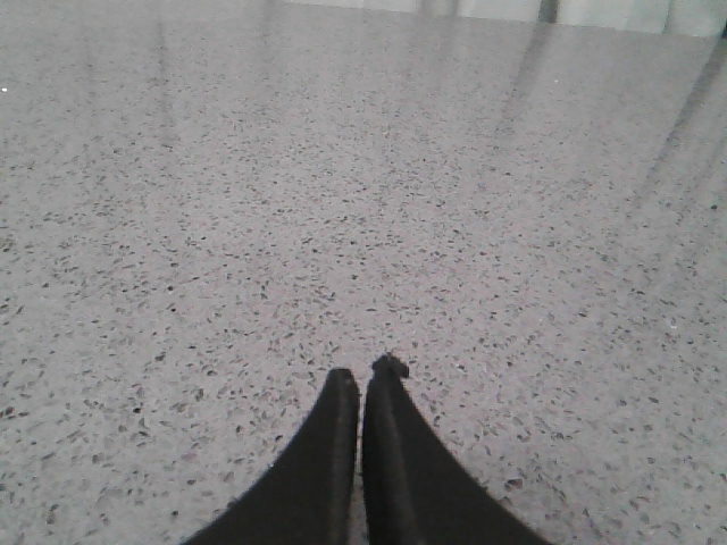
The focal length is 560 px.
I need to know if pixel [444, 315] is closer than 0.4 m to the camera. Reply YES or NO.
YES.

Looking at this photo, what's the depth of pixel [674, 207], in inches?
It's roughly 11 in from the lens.

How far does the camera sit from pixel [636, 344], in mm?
Roughly 201 mm.

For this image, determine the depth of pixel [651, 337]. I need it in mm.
It's 205 mm away.

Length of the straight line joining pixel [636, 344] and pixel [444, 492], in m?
It's about 0.16 m.

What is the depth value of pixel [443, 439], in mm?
Close to 160 mm.

